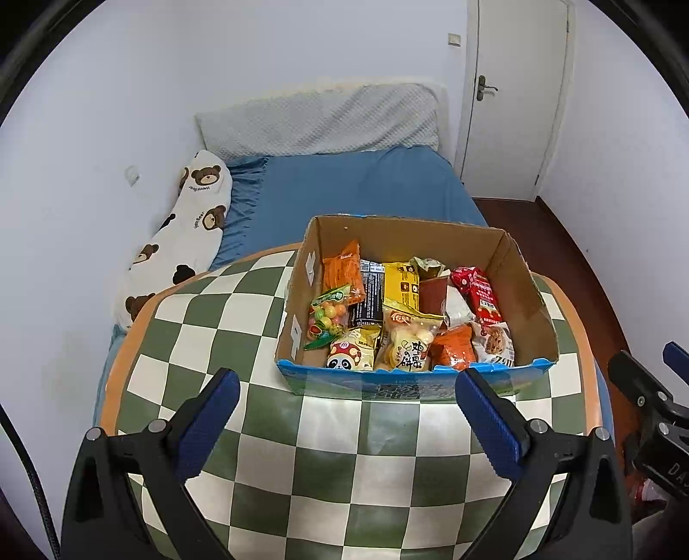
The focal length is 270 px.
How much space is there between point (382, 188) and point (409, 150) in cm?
48.3

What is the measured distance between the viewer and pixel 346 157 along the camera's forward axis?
4.605 feet

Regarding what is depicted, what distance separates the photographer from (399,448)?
30.1cm

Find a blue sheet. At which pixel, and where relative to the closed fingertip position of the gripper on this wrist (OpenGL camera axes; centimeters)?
(358, 190), offset (5.9, 51.4, -107.5)

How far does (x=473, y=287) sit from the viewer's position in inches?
16.31

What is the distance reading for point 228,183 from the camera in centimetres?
125.4

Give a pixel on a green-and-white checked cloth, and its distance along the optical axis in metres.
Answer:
(327, 465), 0.290 metres

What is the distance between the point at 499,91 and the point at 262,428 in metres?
2.067

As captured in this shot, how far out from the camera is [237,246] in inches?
41.44

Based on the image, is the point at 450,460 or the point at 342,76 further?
the point at 342,76

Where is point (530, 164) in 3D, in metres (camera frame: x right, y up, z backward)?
(1.503, 1.026, -1.589)

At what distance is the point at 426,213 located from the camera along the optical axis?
1075mm

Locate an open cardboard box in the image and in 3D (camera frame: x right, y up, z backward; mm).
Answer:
(530, 297), at (273, -11, -324)

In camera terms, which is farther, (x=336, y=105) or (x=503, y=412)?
(x=336, y=105)

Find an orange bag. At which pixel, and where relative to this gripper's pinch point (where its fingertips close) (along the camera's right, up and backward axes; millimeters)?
(342, 272), offset (-4, 63, -275)

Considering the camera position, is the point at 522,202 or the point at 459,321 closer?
the point at 459,321

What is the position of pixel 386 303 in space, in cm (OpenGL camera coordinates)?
(5.3, -1.7, -34.5)

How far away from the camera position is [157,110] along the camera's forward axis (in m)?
0.872

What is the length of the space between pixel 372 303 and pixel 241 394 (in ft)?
0.756

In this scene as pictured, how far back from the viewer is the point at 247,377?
346 mm

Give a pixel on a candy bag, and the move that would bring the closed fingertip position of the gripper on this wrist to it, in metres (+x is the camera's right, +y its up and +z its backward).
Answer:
(327, 312), offset (-0.025, 0.003, -0.239)

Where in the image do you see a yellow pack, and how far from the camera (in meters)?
[401, 280], 0.409 meters

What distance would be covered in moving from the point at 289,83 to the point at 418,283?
4.965 feet
